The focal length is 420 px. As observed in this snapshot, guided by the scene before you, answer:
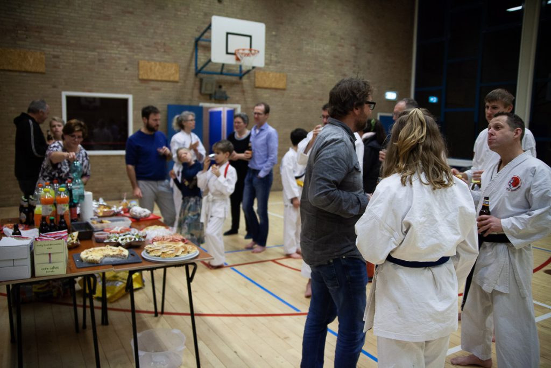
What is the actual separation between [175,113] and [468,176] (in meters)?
7.61

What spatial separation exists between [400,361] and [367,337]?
1510 millimetres

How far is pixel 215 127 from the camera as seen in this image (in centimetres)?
1048

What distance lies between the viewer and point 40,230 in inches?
113

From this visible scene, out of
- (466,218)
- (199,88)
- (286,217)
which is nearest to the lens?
(466,218)

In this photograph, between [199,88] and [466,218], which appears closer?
[466,218]

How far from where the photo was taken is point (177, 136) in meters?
5.77

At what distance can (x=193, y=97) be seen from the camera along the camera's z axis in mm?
10133

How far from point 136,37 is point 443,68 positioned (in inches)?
350

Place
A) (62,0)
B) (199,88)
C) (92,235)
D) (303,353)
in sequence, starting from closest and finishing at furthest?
(303,353) < (92,235) < (62,0) < (199,88)

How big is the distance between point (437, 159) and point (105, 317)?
2.85m

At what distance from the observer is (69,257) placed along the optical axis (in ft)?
8.57

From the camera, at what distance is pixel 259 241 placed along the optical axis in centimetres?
560

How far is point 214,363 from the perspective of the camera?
111 inches

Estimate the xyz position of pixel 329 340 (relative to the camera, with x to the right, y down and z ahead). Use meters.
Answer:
(0.40, 1.17, 3.13)

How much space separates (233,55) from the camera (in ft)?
32.1

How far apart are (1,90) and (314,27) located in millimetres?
7667

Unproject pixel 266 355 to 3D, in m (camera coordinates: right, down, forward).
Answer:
(-0.07, 1.20, 2.92)

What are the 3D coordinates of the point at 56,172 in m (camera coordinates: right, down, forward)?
(-1.94, -0.10, 3.70)

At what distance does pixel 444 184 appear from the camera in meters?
1.70

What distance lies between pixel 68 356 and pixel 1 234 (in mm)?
979

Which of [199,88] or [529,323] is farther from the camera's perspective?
[199,88]
